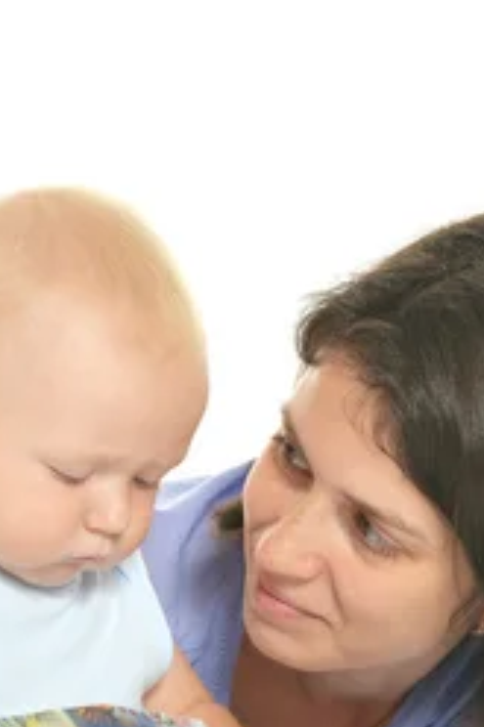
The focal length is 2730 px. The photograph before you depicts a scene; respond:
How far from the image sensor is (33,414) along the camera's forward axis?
98.7 inches

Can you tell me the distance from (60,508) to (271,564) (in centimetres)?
35

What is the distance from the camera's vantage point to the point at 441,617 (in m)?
2.90

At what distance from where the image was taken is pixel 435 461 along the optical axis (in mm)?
2799

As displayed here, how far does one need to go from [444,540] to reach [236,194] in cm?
228

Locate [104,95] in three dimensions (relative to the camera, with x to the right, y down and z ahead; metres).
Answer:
(-0.25, -0.50, 5.07)

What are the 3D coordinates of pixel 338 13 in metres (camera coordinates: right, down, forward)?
(0.18, -0.66, 5.17)

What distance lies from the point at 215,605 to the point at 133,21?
221cm

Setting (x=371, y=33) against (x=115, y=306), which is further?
(x=371, y=33)

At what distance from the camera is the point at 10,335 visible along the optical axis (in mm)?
2508

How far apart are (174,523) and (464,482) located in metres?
0.52

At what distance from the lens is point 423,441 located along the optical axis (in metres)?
2.79

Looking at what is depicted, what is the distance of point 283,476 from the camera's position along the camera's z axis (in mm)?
2932

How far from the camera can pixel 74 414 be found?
98.4 inches

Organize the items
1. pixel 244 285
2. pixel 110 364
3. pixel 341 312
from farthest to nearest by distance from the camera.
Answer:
pixel 244 285
pixel 341 312
pixel 110 364

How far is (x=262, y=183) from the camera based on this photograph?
507 cm

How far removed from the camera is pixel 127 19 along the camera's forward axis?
515 centimetres

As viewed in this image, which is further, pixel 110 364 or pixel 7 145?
pixel 7 145

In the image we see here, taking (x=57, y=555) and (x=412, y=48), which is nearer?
(x=57, y=555)

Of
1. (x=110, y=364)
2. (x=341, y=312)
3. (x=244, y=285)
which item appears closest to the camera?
(x=110, y=364)

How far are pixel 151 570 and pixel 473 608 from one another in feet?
1.33

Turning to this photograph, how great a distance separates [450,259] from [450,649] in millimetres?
436

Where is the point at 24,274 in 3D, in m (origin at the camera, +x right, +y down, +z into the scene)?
(-0.20, -0.08, 2.52)
